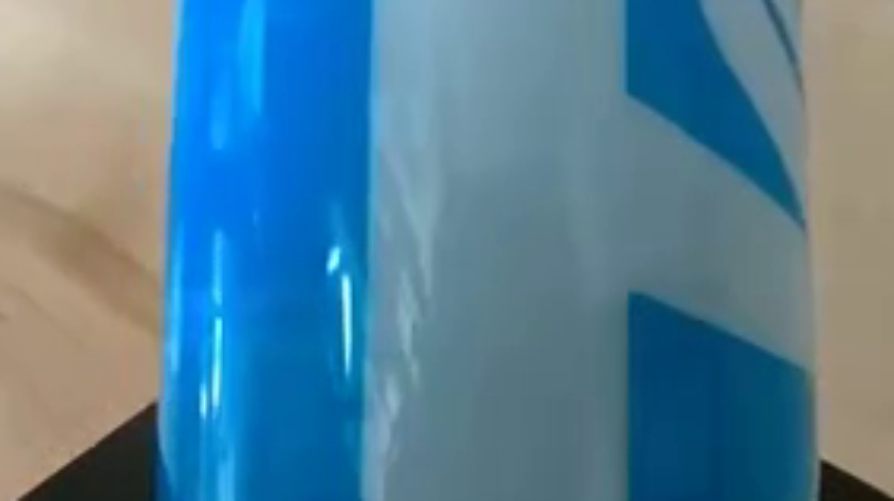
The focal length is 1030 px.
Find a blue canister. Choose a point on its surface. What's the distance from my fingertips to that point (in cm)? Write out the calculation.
Where the fingertips would meet: at (476, 446), depth: about 11.0 cm
Blue canister: at (489, 493), depth: about 6.3 cm
Forward = object depth - fingertip depth = 6.3 - 11.0 = -4.7 cm
Right of the fingertips: about -0.3 cm
Down from the fingertips: about -0.5 cm
Distance = sqrt(forward^2 + right^2 + down^2) = sqrt((-4.7)^2 + (-0.3)^2 + (-0.5)^2) = 4.7 cm
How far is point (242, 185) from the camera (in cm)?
7.0
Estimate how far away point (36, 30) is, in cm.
21.5
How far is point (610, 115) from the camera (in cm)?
6.9
